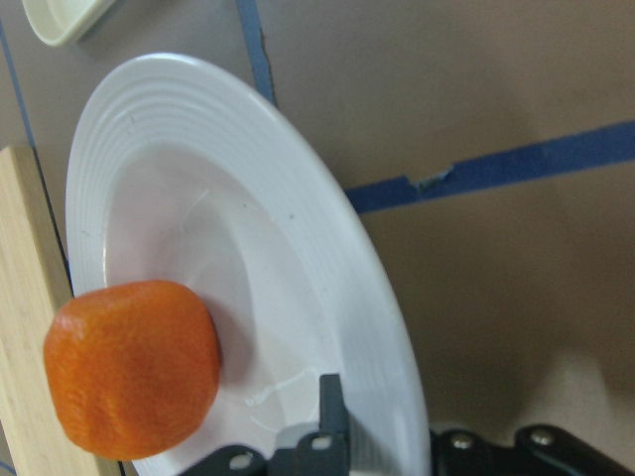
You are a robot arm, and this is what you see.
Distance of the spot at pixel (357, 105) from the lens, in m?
0.163
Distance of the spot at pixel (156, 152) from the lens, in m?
0.174
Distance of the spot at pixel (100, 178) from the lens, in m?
0.202
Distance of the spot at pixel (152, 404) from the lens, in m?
0.183
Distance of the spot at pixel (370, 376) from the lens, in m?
0.117
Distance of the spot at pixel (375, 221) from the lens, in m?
0.168
